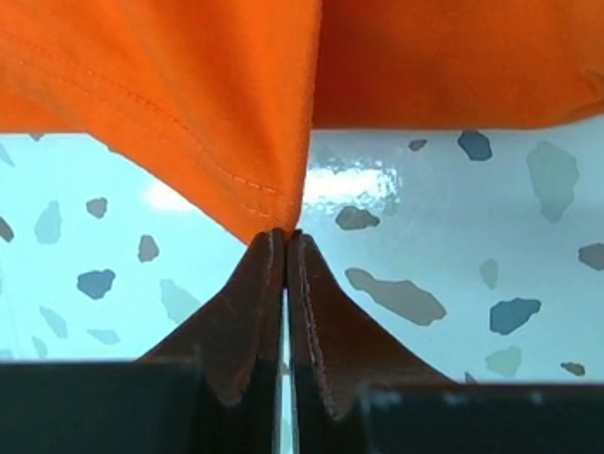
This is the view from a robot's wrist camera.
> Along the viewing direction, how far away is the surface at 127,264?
Somewhere near 245 mm.
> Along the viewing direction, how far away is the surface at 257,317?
Somewhere near 96 mm.
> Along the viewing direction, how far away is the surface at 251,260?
Somewhere near 123 mm.
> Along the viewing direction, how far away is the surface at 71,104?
Somewhere near 203 mm.
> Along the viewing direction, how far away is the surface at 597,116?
Somewhere near 168 mm.
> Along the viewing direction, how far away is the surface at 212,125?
Somewhere near 163 mm.
